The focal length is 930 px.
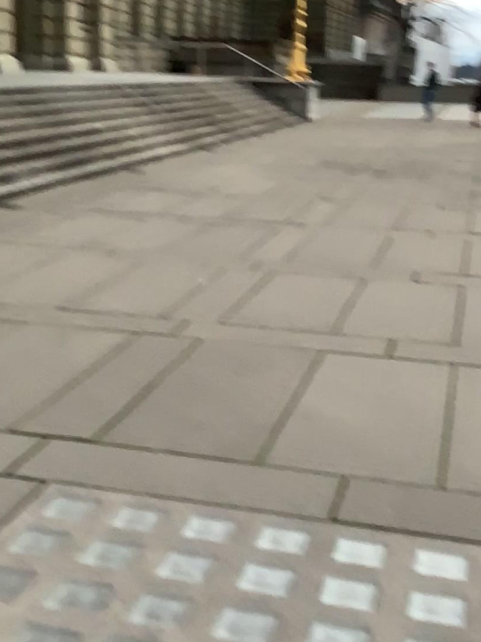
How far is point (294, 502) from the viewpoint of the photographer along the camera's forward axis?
11.4ft

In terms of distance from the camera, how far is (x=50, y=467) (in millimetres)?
3726

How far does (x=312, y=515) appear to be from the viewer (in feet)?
11.0

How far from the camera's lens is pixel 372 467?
383 centimetres

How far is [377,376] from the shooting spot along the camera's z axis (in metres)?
4.87

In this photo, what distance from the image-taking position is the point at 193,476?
145 inches

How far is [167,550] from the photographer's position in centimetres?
311

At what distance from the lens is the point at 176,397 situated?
451 cm

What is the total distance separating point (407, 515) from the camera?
11.1 feet
